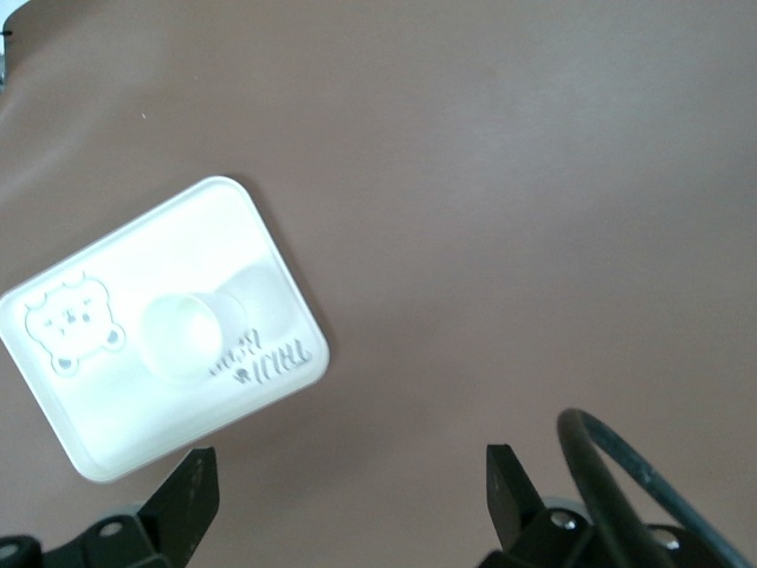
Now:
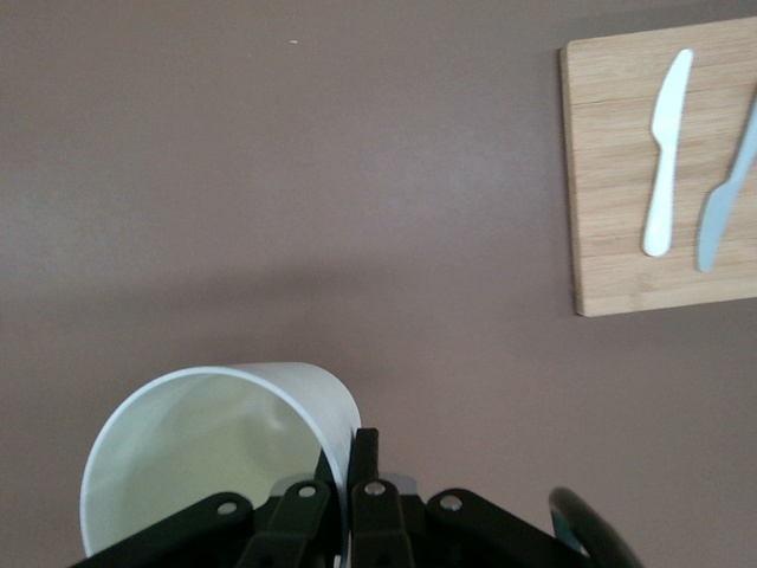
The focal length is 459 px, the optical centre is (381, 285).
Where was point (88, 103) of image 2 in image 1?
[361, 92]
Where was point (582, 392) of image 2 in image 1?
out of view
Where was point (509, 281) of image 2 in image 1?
out of view
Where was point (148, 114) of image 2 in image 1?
[416, 76]
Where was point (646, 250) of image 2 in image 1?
out of view
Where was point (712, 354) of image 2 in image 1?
out of view
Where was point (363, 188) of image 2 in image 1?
[641, 50]
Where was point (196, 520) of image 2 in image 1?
on the gripper
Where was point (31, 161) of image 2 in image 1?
[330, 166]
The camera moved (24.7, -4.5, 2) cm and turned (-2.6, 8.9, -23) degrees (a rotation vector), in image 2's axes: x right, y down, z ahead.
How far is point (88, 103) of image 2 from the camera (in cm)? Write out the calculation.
In image 1: (361, 92)
Lens distortion: small
Without the rotation = (361, 92) rotated by (2.6, -8.9, 23) degrees = (373, 60)
Disparity in x = 373 - 88 = 285 px
Pixels from centre = 373 - 381 = -8 px
Depth = (focal length · move right - pixels from centre · move ahead) / disparity = (459 · 24.7 - (-8) · 2) / 285 = (11337.3 - (-16)) / 285 = 11353.3 / 285 = 39.8 cm
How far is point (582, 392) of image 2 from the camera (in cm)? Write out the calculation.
In image 1: out of view, so can't triangulate
Depth by eye ≈ 43.5 cm
